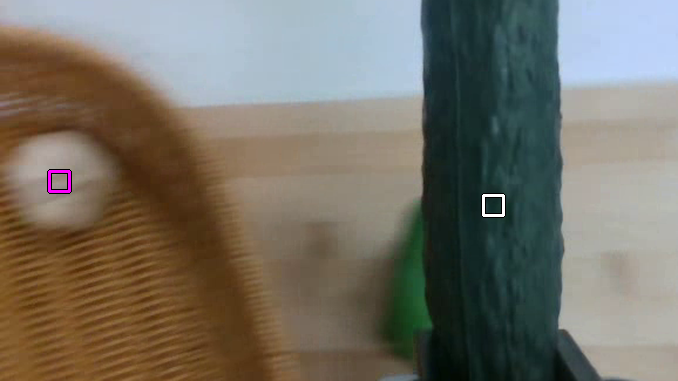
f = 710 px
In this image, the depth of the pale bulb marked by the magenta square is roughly 34.1 cm.
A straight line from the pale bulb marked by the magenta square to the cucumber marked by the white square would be 26.7 cm long.
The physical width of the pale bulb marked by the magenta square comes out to 5.2 cm.
